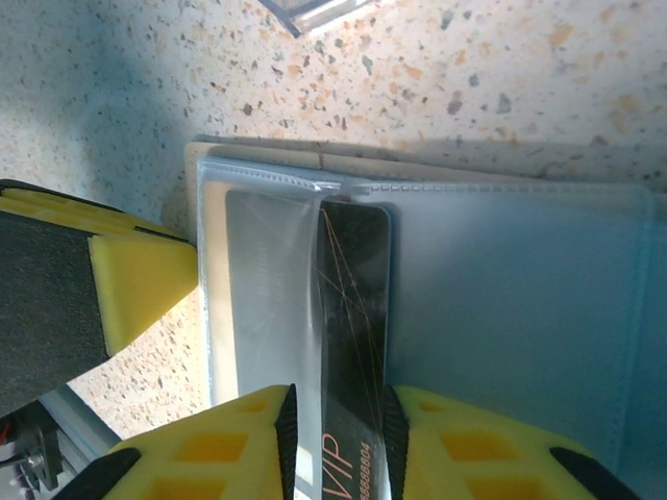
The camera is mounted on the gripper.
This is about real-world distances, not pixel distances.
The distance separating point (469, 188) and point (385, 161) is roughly 22 mm.
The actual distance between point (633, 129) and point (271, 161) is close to 85 mm.
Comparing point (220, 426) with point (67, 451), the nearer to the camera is point (220, 426).
